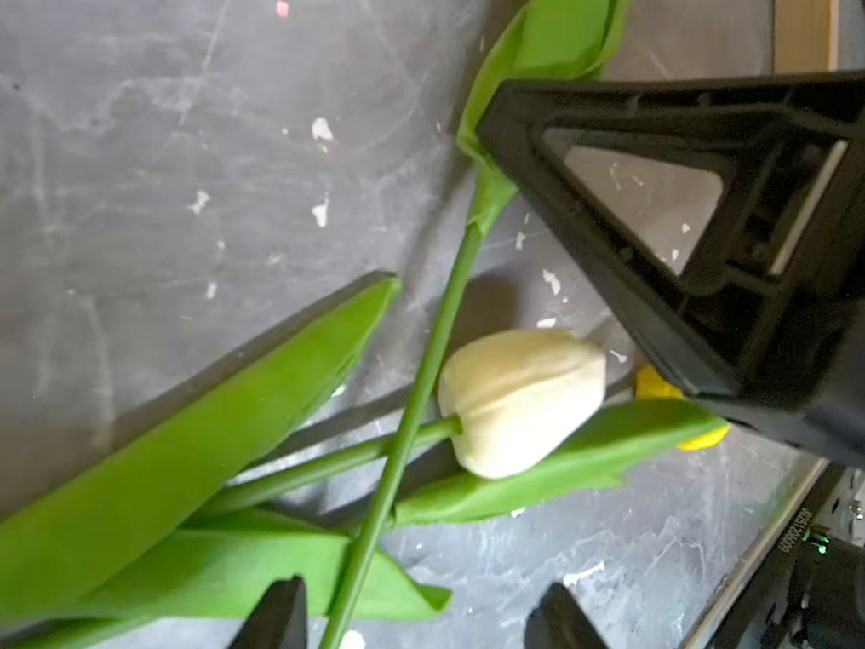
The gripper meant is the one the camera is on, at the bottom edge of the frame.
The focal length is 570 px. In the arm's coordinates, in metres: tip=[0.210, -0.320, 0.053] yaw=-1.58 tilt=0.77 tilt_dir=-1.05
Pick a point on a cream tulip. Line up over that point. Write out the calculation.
Cream tulip: pixel (522, 403)
Where the gripper would land: (291, 521)
Error right in the picture ≈ 0.056 m
Error up in the picture ≈ 0.019 m
Picture right, in the arm's axes = (cos(yaw), sin(yaw)) = (cos(-1.58), sin(-1.58)) = (-0.009, -1.000)
Picture up, in the arm's axes = (-sin(yaw), cos(yaw)) = (1.000, -0.009)
Move = error right * picture right + error up * picture up = 0.056 * (-0.009, -1.000) + 0.019 * (1.000, -0.009) = (0.018, -0.056) m
New position = tip + move = (0.210, -0.320) + (0.018, -0.056) = (0.228, -0.376) m
Distance to move = sqrt(0.018^2 + (-0.056)^2) = 0.059 m
Lined up before moving (within 0.02 m)? 0.059 >= 0.02, so no
